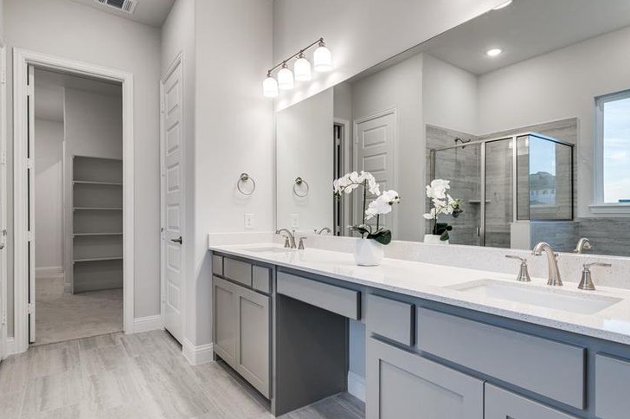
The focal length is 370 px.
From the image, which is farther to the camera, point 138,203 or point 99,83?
point 99,83

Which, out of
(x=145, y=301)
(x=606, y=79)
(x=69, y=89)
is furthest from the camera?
(x=69, y=89)

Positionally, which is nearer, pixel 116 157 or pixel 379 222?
pixel 379 222

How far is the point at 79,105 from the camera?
17.1 ft

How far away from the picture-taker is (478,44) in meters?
1.63

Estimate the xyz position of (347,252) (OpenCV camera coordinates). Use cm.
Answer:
(22, 28, 242)

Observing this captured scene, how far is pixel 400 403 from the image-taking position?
125cm

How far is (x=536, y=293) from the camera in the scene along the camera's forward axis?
1.24 m

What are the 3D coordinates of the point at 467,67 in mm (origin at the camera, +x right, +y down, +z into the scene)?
(707, -655, 1685)

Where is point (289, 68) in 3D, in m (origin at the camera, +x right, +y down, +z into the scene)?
(-0.19, -1.10, 2.98)

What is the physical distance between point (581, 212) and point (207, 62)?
260cm

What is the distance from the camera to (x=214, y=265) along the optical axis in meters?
2.79

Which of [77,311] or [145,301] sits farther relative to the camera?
[77,311]

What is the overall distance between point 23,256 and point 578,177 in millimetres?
3771

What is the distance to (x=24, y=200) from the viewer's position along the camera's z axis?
3.17 metres

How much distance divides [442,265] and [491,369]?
2.70 feet

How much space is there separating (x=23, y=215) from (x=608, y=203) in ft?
12.6

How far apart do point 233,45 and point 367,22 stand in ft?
3.97

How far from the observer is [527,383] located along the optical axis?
884 mm

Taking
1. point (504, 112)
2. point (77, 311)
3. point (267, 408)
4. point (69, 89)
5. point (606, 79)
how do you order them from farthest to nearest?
point (69, 89)
point (77, 311)
point (267, 408)
point (504, 112)
point (606, 79)

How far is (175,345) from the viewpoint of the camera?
3162mm

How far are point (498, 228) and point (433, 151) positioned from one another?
19.4 inches

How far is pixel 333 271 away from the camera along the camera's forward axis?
157 cm
